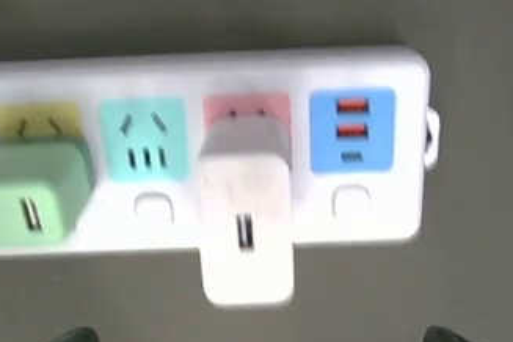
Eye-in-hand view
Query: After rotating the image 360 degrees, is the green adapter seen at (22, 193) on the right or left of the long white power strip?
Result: Left.
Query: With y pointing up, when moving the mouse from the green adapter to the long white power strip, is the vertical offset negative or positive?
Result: Positive.
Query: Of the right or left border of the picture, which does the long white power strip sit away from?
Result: Left.
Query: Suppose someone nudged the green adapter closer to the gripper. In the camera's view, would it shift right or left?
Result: Right.
